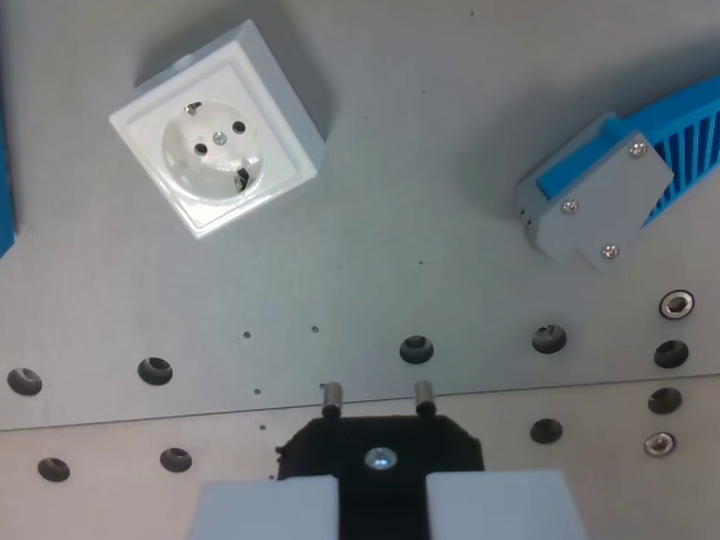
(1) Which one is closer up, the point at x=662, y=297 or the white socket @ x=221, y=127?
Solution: The white socket @ x=221, y=127
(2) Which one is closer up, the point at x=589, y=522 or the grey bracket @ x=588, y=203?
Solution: The grey bracket @ x=588, y=203
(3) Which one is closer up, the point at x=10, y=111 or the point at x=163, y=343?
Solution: The point at x=10, y=111
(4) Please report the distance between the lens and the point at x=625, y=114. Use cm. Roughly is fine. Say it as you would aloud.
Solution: Thirty-six centimetres
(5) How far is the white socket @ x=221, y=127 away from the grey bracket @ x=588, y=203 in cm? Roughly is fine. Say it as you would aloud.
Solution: Sixteen centimetres
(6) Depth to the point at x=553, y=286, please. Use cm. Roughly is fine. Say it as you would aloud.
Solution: Forty centimetres
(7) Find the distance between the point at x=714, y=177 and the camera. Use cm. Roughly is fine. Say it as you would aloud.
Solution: Thirty-seven centimetres
